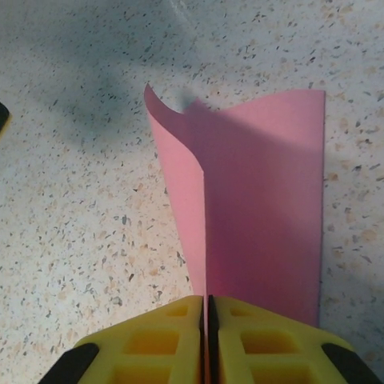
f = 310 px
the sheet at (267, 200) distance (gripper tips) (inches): 2.0
